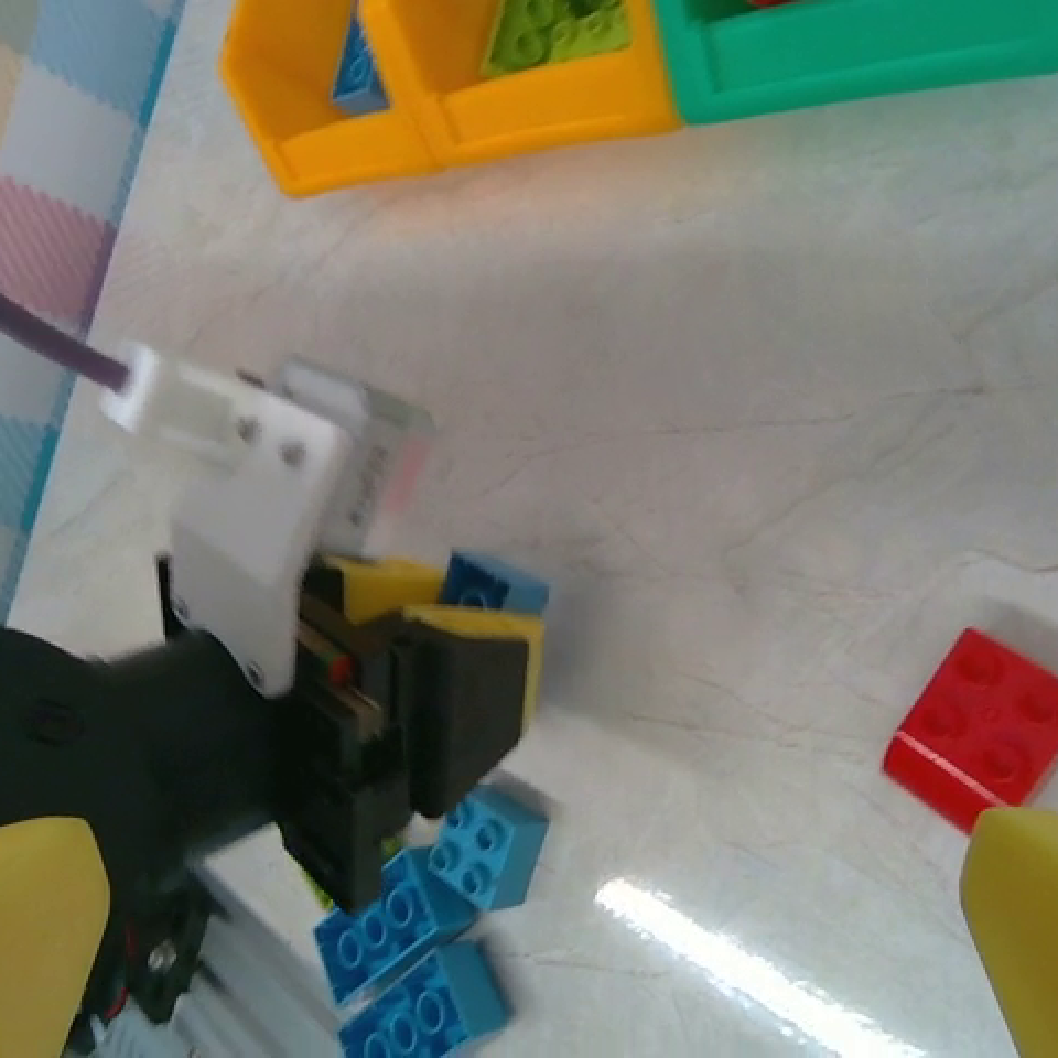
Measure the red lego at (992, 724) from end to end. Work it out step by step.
Physical size ≈ 4.5 cm
Edge pixels: (934, 809), (1035, 662)
Apparent size = √((1035 − 934)² + (809 − 662)²) = 178 px
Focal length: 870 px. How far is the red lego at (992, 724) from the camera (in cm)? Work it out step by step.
Depth = focal length × physical size / apparent size = 870 × 4.5 / 178 = 22.0 cm
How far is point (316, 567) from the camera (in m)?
0.259
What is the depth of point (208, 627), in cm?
22.3
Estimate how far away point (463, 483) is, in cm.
36.5
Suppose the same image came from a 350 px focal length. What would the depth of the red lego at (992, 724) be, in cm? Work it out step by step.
Depth = focal length × physical size / apparent size = 350 × 4.5 / 178 = 8.8 cm
